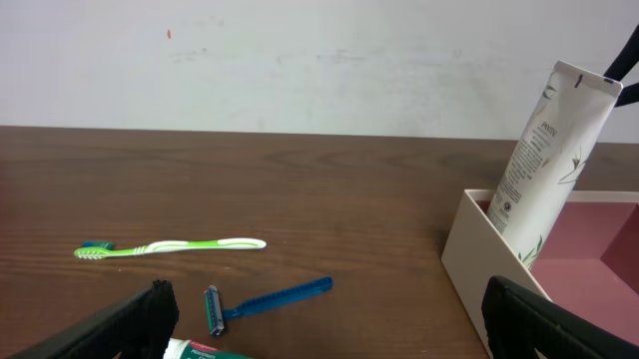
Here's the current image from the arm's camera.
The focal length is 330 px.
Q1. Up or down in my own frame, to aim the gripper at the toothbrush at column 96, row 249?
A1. Down.

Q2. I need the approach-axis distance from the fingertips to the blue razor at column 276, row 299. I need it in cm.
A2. 14.3 cm.

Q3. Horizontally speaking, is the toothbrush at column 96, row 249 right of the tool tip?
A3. No.

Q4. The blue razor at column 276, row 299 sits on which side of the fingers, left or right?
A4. Left.

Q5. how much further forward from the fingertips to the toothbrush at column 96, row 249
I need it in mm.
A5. 193 mm.

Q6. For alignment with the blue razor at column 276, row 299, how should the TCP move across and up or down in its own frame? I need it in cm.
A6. 4.1 cm to the left / 15.2 cm down.

